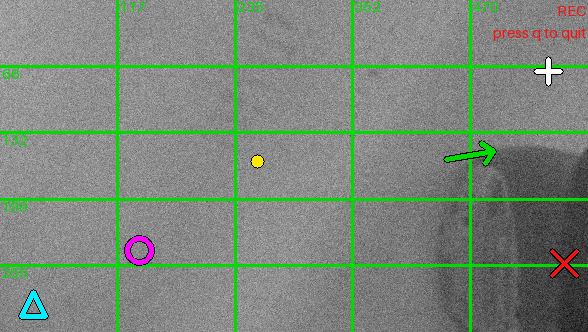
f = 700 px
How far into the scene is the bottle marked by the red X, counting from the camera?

7.9 in

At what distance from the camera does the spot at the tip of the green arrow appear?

12.9 in

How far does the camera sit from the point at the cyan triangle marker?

13.6 in

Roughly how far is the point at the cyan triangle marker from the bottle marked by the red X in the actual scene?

10.2 in

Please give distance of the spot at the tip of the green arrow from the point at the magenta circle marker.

7.0 in

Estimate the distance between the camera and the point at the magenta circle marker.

13.7 in

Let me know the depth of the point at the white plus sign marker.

14.0 in

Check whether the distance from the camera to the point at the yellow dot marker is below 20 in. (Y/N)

Y

